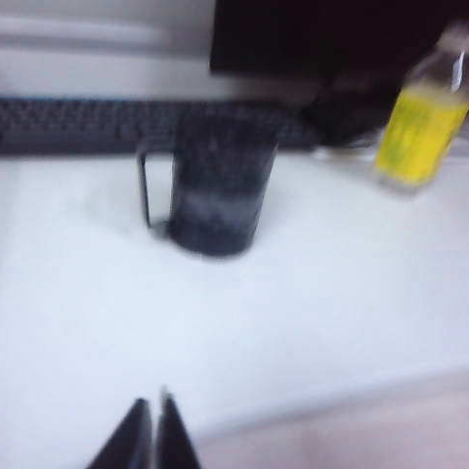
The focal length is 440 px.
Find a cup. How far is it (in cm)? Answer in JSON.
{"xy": [224, 155], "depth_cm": 29.6}
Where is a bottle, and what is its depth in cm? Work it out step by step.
Location: (441, 87)
Endpoints: (401, 91), (462, 119)
Span in the image = √((462 - 401)² + (119 - 91)²) = 67 px
Physical span ≈ 6.2 cm
Depth = focal length × physical span / span in the image = 440 × 6.2 / 67 = 40.7 cm
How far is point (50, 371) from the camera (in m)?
0.250
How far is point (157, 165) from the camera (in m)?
0.474
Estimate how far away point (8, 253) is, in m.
0.328
